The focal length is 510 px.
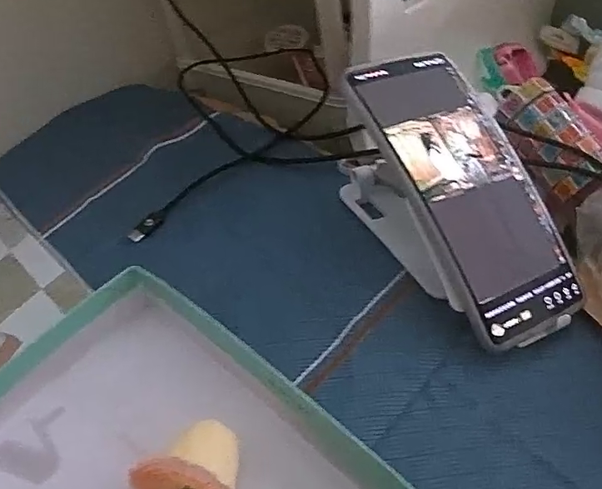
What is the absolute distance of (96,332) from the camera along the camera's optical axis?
0.26 metres

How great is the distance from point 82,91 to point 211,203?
0.859 feet

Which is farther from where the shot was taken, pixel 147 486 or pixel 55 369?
pixel 55 369

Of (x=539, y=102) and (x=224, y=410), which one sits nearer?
(x=224, y=410)

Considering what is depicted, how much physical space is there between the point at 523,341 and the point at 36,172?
15.56 inches

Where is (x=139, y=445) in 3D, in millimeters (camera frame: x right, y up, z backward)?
(-75, -93, -217)

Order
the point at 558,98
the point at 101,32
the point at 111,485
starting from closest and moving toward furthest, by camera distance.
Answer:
1. the point at 111,485
2. the point at 558,98
3. the point at 101,32

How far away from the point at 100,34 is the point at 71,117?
0.10 m

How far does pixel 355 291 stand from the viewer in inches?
10.94

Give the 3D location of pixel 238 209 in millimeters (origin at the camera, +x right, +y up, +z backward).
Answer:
(-40, 23, -336)

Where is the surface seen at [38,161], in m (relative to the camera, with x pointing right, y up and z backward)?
(-0.229, 0.088, -0.420)

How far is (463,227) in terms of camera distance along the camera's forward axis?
24.8cm

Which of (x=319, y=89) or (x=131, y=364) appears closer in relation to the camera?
(x=131, y=364)

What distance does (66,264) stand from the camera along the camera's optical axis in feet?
1.04

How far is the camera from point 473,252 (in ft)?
0.80

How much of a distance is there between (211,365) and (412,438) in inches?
4.12

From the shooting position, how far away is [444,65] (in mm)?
283

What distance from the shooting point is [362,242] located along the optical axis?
0.30 meters

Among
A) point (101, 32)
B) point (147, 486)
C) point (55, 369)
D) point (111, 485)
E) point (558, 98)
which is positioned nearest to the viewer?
point (147, 486)

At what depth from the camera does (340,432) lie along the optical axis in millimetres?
189

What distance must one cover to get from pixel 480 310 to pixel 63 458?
0.22 meters

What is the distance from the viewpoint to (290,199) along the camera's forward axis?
0.34m

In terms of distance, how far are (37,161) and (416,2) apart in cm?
34.1
